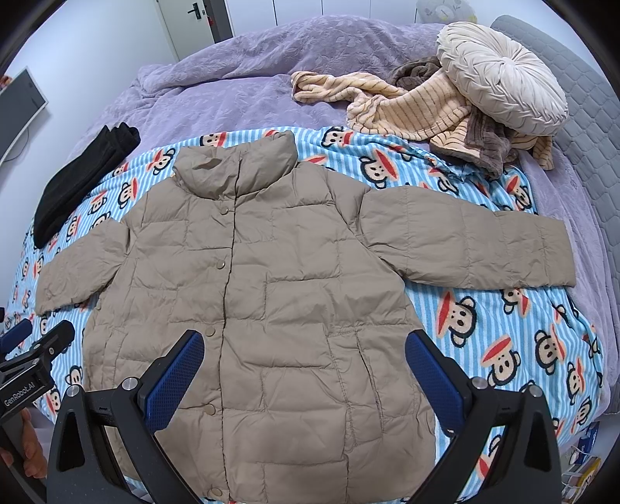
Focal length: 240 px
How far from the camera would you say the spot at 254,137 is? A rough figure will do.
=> about 46 centimeters
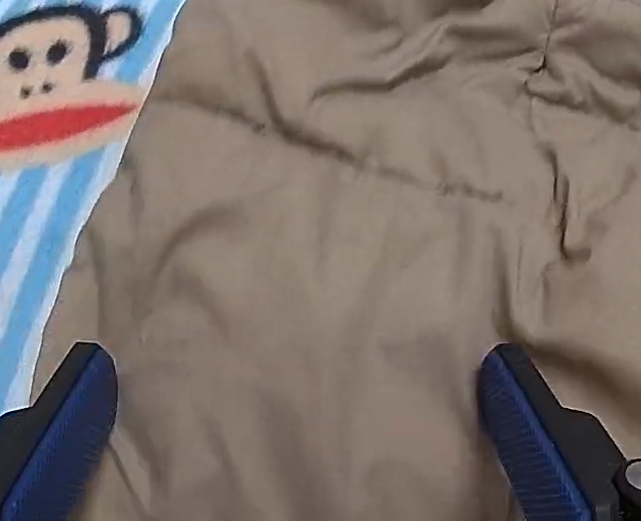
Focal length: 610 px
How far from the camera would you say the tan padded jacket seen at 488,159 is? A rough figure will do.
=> about 14 centimeters
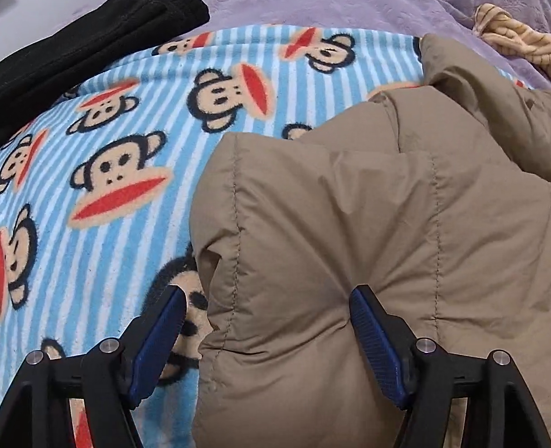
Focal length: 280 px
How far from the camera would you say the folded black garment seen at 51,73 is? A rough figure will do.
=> about 21 centimeters
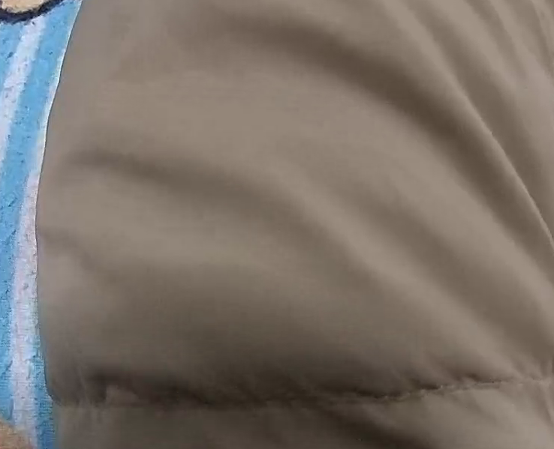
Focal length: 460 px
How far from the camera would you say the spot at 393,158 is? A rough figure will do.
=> about 6 centimeters
